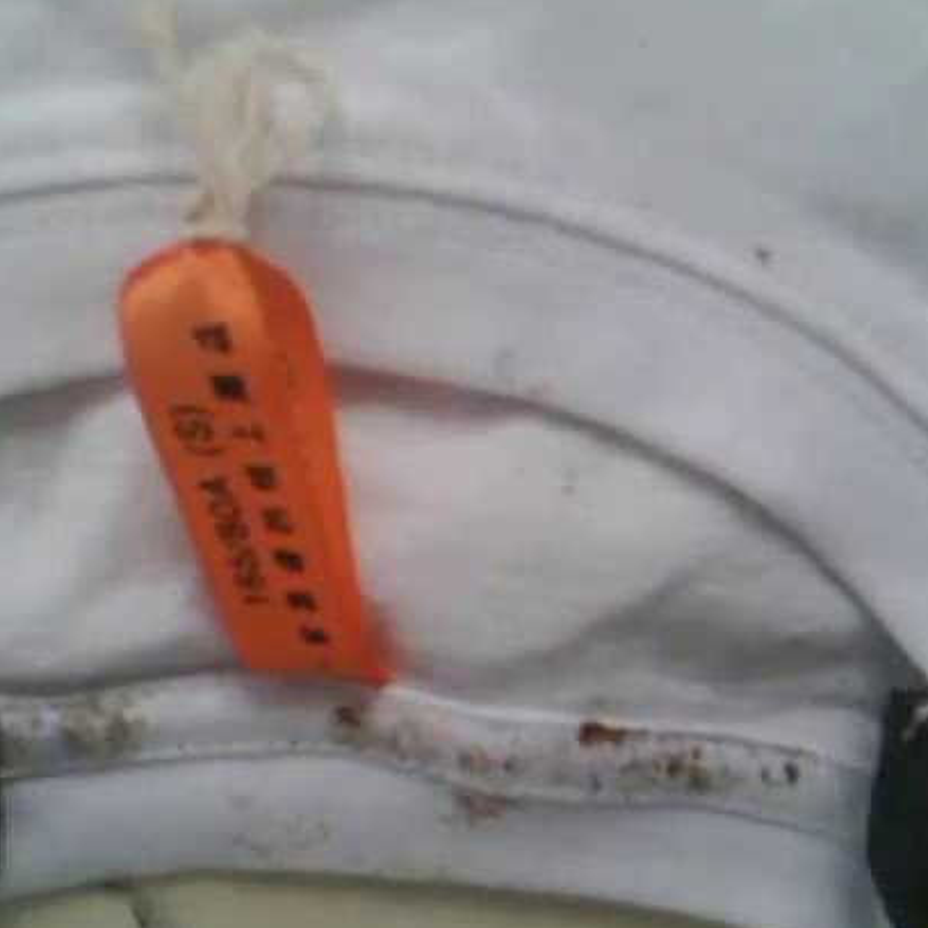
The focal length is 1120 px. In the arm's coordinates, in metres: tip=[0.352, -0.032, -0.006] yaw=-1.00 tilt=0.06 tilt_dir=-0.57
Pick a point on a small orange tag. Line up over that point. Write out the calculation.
Small orange tag: pixel (240, 468)
Spot straight below the gripper: (440, 741)
Gap right in the image: about -0.019 m
Gap up in the image: about 0.036 m
Image right, in the arm's axes = (cos(yaw), sin(yaw)) = (cos(-1.00), sin(-1.00)) = (0.540, -0.841)
Image up, in the arm's axes = (-sin(yaw), cos(yaw)) = (0.841, 0.540)
Move = gap right * image right + gap up * image up = -0.019 * (0.540, -0.841) + 0.036 * (0.841, 0.540) = (0.020, 0.035) m
Target = tip + move = (0.352, -0.032) + (0.020, 0.035) = (0.372, 0.003) m
Distance to move = sqrt(0.020^2 + 0.035^2) = 0.040 m
Lined up before the move (within 0.02 m)? 0.040 >= 0.02, so no
